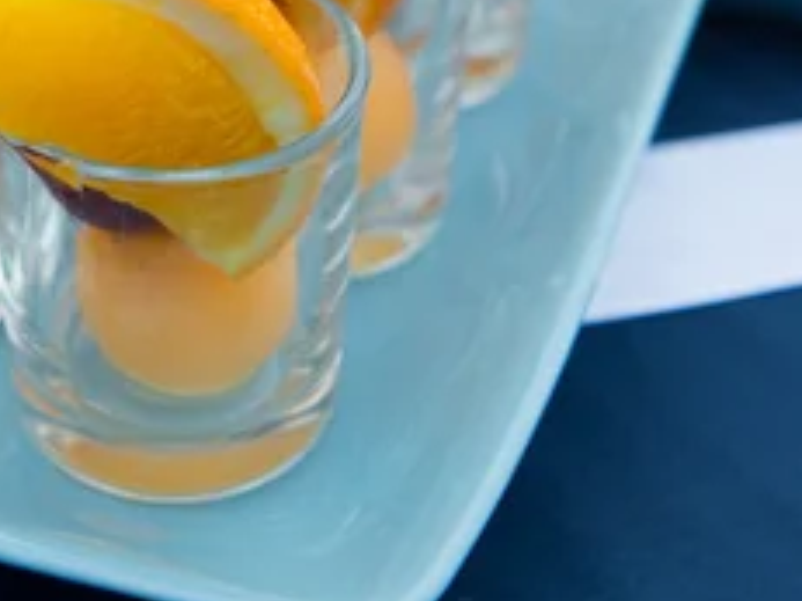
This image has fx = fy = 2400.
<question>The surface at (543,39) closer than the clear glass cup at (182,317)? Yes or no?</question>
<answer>No</answer>
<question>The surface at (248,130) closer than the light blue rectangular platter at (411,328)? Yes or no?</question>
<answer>Yes</answer>
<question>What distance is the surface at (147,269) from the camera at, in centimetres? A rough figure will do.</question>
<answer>39 centimetres</answer>
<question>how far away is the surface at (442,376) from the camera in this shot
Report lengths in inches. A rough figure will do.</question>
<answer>17 inches</answer>
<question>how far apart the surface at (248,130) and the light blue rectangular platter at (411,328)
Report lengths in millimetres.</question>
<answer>88 millimetres</answer>
